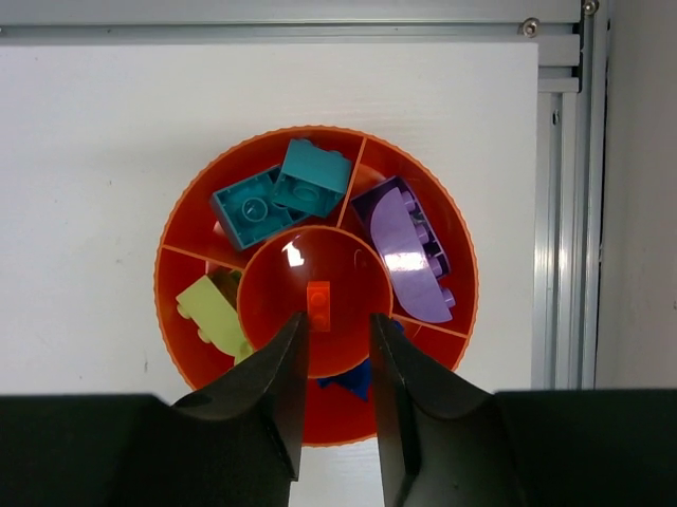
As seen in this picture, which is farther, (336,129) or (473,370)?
(473,370)

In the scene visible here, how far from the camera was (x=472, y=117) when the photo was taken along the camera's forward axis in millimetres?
276

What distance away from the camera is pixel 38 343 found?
282 mm

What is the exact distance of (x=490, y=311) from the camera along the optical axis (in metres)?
0.29

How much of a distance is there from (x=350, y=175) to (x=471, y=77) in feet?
0.46

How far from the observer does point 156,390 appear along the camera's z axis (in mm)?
287

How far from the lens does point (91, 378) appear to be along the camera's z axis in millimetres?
285

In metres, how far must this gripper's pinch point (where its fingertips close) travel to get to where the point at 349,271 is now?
0.04

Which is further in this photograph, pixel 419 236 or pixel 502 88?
pixel 502 88

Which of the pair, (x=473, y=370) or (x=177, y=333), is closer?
(x=177, y=333)

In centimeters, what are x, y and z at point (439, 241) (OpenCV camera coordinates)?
(4.7, -0.9, 20.9)

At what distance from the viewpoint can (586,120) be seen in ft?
0.99

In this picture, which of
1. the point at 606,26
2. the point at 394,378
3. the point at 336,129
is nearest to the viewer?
the point at 394,378

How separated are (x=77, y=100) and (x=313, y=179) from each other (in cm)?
19.0

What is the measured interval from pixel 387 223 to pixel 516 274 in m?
0.15

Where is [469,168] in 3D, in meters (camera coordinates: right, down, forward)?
(0.083, -0.061, 0.279)

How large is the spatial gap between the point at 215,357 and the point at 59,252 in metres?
0.15

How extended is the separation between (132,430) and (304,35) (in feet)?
0.99

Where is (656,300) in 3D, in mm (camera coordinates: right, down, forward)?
(199, 27, 264)

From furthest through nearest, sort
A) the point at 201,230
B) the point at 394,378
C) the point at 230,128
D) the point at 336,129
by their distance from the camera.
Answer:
1. the point at 230,128
2. the point at 201,230
3. the point at 336,129
4. the point at 394,378

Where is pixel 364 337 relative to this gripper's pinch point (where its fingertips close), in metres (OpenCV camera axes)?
(0.010, 0.012, 0.027)

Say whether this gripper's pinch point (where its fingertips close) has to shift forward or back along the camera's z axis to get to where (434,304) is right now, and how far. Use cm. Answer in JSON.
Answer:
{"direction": "forward", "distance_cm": 3.4}

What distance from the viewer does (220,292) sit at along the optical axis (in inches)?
7.88

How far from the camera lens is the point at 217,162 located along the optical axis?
7.18 inches

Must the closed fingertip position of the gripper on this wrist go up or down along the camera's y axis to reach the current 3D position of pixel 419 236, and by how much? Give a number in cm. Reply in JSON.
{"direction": "up", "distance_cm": 3.1}

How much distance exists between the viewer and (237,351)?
20.3 centimetres

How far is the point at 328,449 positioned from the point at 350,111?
235 millimetres
